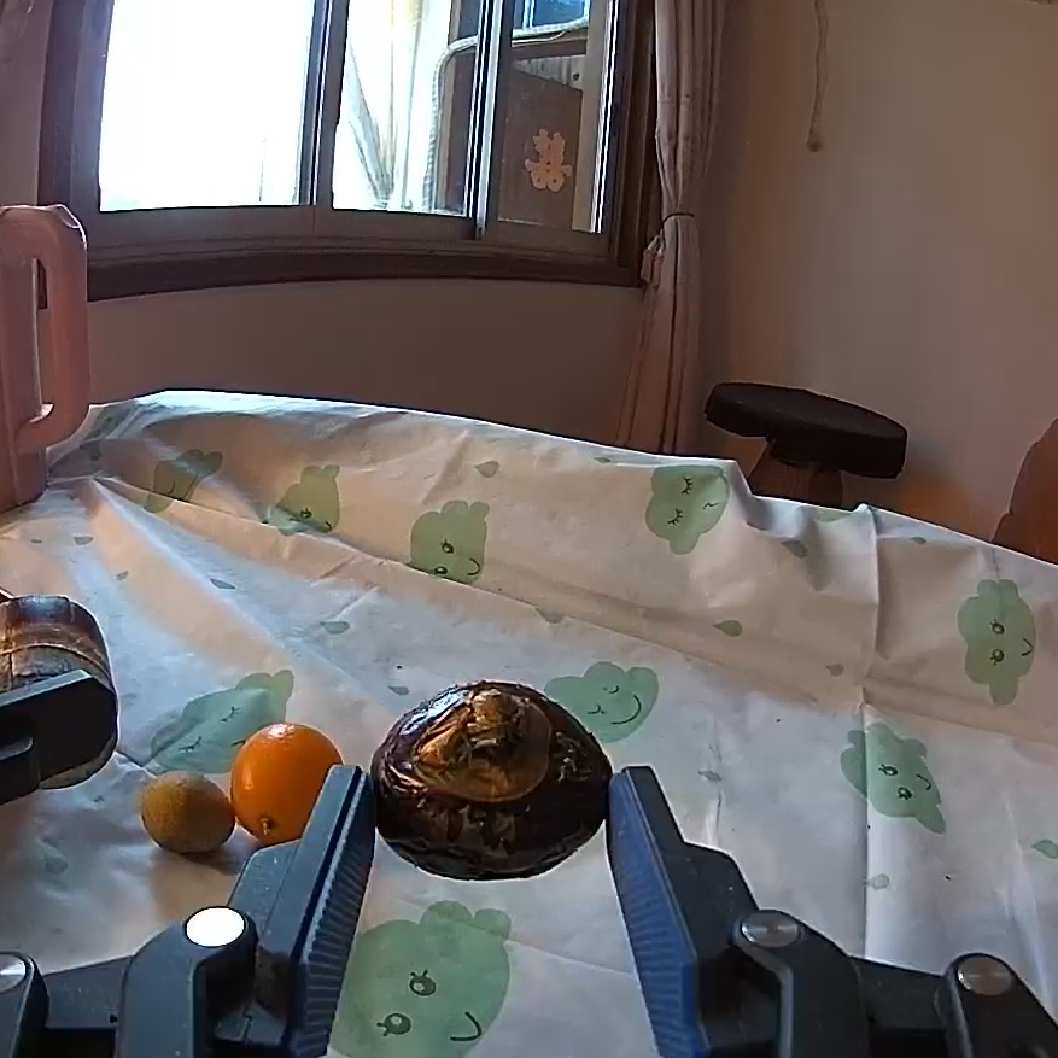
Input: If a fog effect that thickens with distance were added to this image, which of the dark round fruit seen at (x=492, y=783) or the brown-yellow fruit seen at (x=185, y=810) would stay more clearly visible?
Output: the dark round fruit
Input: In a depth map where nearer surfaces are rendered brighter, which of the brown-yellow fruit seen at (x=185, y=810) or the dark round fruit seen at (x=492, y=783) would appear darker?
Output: the brown-yellow fruit
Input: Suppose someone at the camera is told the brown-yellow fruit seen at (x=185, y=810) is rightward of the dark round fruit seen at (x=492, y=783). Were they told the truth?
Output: no
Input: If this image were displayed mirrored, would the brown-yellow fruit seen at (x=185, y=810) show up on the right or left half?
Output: right
